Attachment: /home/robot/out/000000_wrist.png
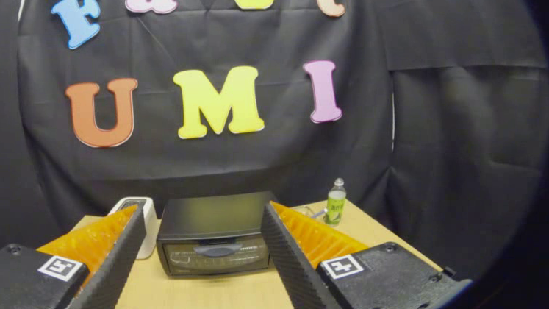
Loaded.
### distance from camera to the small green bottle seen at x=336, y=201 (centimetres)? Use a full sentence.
The estimated depth of the small green bottle seen at x=336, y=201 from the camera is 77.8 centimetres.

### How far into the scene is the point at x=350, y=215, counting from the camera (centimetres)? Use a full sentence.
From the look of it, the point at x=350, y=215 is 87.2 centimetres from the camera.

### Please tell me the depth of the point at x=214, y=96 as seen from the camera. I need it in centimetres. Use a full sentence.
The distance from the camera to the point at x=214, y=96 is 88.9 centimetres.

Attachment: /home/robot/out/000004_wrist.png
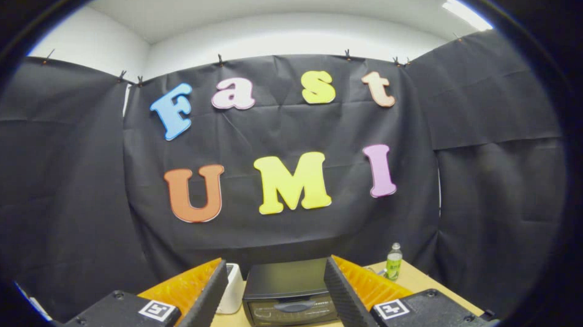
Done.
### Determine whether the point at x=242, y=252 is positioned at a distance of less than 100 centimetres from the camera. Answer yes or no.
Yes

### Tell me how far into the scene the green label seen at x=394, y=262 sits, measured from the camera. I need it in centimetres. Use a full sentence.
In camera coordinates, the green label seen at x=394, y=262 has a depth of 58.4 centimetres.

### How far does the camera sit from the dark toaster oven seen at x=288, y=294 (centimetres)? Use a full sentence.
The estimated depth of the dark toaster oven seen at x=288, y=294 from the camera is 40.9 centimetres.

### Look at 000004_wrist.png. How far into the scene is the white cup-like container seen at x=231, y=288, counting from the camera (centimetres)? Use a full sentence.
The distance between the camera and the white cup-like container seen at x=231, y=288 comes out to 50.4 centimetres.

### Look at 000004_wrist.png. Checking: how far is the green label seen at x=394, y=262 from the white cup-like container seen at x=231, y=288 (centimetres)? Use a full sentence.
Measured in 3D, the distance from the green label seen at x=394, y=262 to the white cup-like container seen at x=231, y=288 is 60.7 centimetres.

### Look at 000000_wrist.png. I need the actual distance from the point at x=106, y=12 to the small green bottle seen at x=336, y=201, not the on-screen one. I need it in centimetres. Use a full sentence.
The vector from the point at x=106, y=12 to the small green bottle seen at x=336, y=201 has a length of 126.2 centimetres.

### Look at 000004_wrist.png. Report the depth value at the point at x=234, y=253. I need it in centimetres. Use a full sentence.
The estimated depth of the point at x=234, y=253 from the camera is 81.3 centimetres.

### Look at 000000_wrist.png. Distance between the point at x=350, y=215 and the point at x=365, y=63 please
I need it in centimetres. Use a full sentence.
The direct distance between the point at x=350, y=215 and the point at x=365, y=63 works out to 82.6 centimetres.

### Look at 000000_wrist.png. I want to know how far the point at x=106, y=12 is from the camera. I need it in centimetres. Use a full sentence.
The camera sees the point at x=106, y=12 at a depth of 63.6 centimetres.

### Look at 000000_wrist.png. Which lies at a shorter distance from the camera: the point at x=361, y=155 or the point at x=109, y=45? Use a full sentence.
Weighing the point at x=361, y=155 against the point at x=109, y=45 for camera distance, the nearer is the point at x=109, y=45.

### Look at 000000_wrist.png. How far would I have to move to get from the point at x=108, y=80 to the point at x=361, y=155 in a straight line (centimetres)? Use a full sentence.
In the real scene, the point at x=108, y=80 and the point at x=361, y=155 are separated by 123.9 centimetres, point to point.

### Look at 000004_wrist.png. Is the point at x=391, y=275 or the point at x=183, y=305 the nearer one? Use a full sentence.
For the point at x=391, y=275 versus the point at x=183, y=305, closer to the camera is the point at x=183, y=305.

